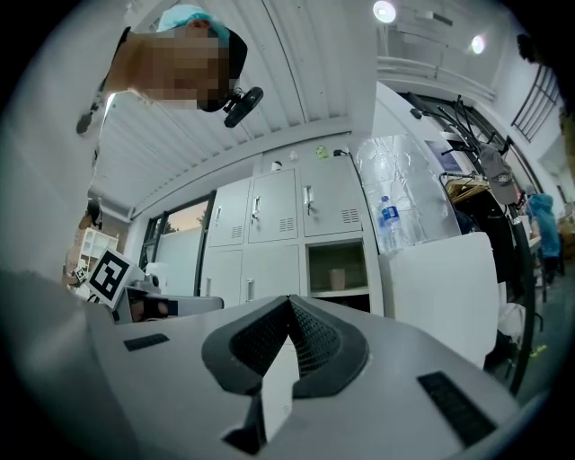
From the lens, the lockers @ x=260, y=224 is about 68.2cm away.
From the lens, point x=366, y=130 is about 117.8cm away.
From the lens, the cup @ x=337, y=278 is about 58.6cm away.
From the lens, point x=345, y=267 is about 84.3cm away.
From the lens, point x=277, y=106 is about 118.1cm away.
